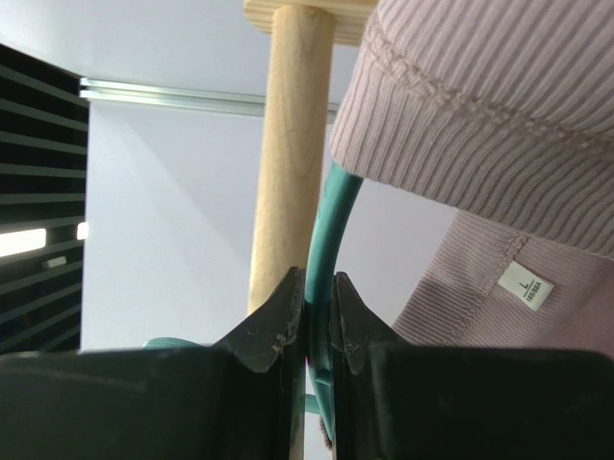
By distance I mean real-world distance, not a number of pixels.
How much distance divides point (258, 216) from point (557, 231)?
12.2 cm

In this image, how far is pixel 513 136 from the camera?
7.9 centimetres

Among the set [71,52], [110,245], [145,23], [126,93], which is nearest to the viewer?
[145,23]

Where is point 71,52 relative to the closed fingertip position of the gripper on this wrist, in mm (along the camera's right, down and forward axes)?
(-299, -239, 372)

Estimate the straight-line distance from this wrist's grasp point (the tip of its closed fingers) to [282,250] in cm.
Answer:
3.4

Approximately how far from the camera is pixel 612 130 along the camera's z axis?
73mm

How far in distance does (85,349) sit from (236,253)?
12.89 inches

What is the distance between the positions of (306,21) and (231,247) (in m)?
0.590

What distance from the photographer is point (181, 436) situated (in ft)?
0.113

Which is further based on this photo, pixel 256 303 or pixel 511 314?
pixel 256 303

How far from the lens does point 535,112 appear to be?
75 mm

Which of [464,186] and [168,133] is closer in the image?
[464,186]

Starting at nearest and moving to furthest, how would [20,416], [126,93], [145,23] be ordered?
1. [20,416]
2. [145,23]
3. [126,93]

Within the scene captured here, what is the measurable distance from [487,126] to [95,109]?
29.80 inches

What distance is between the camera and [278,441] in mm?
71

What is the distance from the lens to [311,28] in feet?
0.564

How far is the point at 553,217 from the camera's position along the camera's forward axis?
0.088 m

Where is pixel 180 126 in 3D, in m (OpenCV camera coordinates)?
(-0.213, -0.175, 0.704)

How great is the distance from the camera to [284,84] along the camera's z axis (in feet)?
0.565

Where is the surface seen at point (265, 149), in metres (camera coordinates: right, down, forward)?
(-0.018, -0.035, 0.181)

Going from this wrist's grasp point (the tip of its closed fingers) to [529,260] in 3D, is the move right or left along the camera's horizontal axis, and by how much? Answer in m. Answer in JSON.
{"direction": "right", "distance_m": 0.077}

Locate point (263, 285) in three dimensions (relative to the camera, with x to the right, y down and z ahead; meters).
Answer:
(-0.019, 0.024, 0.182)

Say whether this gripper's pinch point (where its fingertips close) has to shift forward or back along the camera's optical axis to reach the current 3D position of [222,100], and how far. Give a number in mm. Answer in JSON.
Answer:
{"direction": "forward", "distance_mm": 531}

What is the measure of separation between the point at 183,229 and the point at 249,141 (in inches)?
7.52

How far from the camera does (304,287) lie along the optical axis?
12.7cm

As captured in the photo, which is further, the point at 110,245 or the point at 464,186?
the point at 110,245

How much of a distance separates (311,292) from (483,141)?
0.060m
